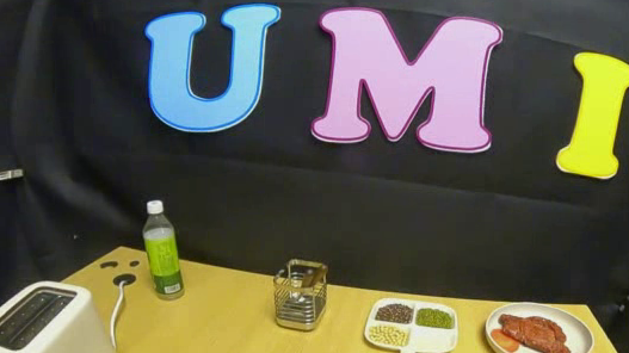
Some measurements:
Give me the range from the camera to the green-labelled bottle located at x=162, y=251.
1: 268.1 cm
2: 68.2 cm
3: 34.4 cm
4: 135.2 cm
2
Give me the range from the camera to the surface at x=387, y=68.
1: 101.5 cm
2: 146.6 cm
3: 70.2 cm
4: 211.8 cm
3
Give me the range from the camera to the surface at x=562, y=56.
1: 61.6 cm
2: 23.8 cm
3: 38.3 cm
1
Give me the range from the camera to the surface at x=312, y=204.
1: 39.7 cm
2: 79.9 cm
2
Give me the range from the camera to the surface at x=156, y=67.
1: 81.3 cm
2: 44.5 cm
1
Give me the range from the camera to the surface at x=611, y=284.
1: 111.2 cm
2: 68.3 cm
2
